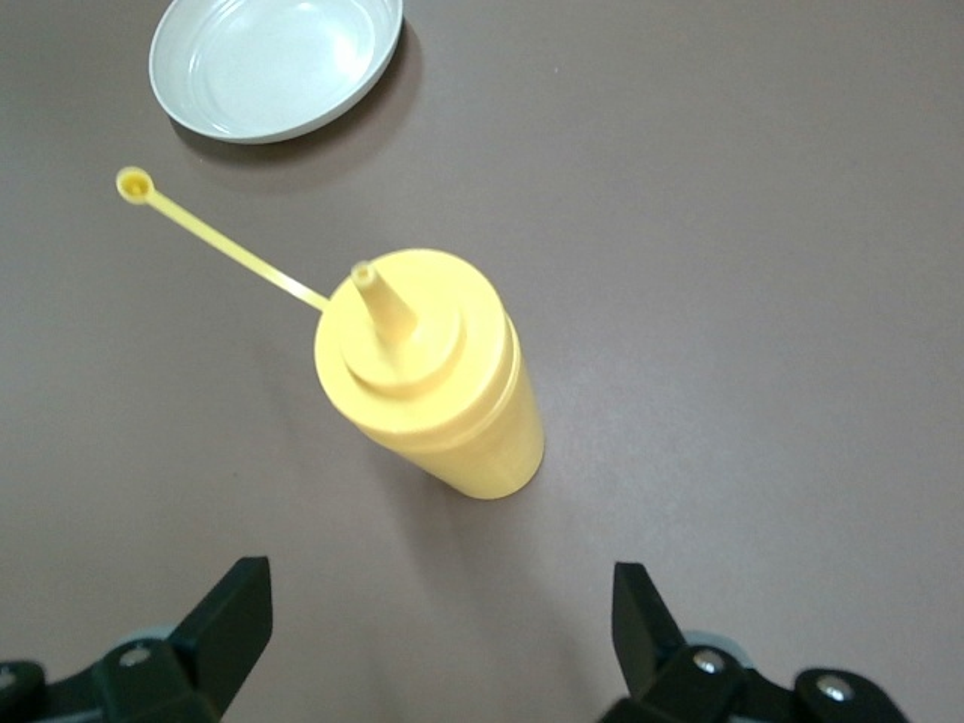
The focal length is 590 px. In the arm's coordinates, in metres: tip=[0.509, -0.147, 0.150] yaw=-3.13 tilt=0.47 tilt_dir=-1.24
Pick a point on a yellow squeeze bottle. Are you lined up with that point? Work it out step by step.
Yellow squeeze bottle: at (419, 362)
Spot straight below the gripper: (508, 568)
Error right in the image ~ -0.005 m
Error up in the image ~ 0.058 m
Image right, in the arm's axes = (cos(yaw), sin(yaw)) = (cos(-3.13), sin(-3.13)) = (-1.000, -0.012)
Image up, in the arm's axes = (-sin(yaw), cos(yaw)) = (0.012, -1.000)
Move = error right * image right + error up * image up = -0.005 * (-1.000, -0.012) + 0.058 * (0.012, -1.000) = (0.006, -0.058) m
New position = tip + move = (0.509, -0.147) + (0.006, -0.058) = (0.515, -0.205) m
Length of the move = sqrt(0.006**2 + (-0.058)**2) = 0.058 m
Lined up (within 0.02 m)? 0.058 >= 0.02, so no
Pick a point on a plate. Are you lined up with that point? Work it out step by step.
Plate: at (246, 71)
Spot straight below the gripper: (508, 568)
Error right in the image ~ -0.196 m
Error up in the image ~ 0.364 m
Image right, in the arm's axes = (cos(yaw), sin(yaw)) = (cos(-3.13), sin(-3.13)) = (-1.000, -0.012)
Image up, in the arm's axes = (-sin(yaw), cos(yaw)) = (0.012, -1.000)
Move = error right * image right + error up * image up = -0.196 * (-1.000, -0.012) + 0.364 * (0.012, -1.000) = (0.200, -0.362) m
New position = tip + move = (0.509, -0.147) + (0.200, -0.362) = (0.709, -0.509) m
Length of the move = sqrt(0.200**2 + (-0.362)**2) = 0.414 m
Lined up (within 0.02 m)? 0.414 >= 0.02, so no
